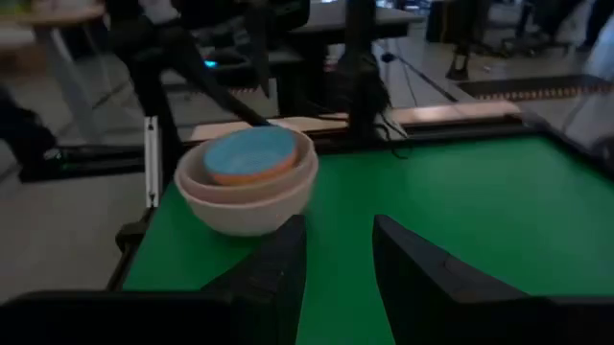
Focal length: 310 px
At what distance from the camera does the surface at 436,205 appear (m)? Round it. 0.45 meters
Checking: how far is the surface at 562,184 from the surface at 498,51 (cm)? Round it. 397 centimeters
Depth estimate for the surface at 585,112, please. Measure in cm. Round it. 242 centimeters
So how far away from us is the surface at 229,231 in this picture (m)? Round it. 0.37 meters
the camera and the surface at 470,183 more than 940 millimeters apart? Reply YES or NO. NO
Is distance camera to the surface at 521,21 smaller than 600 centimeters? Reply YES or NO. YES
